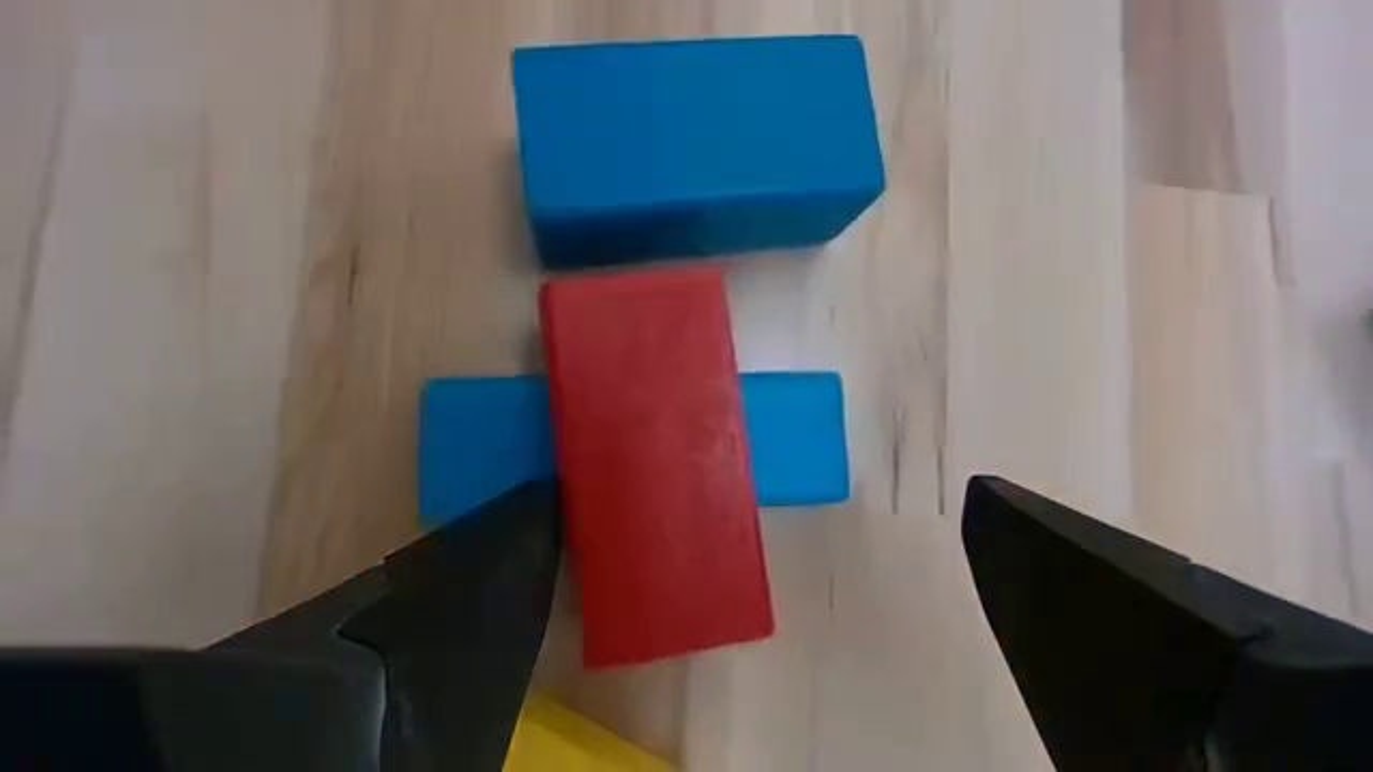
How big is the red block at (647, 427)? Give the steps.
True size ≈ 5.8 cm
Endpoints: (625, 272), (680, 654)
Size in pixels = √((680 − 625)² + (654 − 272)²) = 386 px
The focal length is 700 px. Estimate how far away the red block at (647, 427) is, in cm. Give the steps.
Depth = focal length × true size ÷ size in pixels = 700 × 5.8 ÷ 386 = 10.5 cm
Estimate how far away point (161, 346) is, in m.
0.129
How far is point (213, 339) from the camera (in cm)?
13.0
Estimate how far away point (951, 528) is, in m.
0.146
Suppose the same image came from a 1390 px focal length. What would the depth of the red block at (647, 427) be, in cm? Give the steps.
Depth = focal length × true size ÷ size in pixels = 1390 × 5.8 ÷ 386 = 20.9 cm
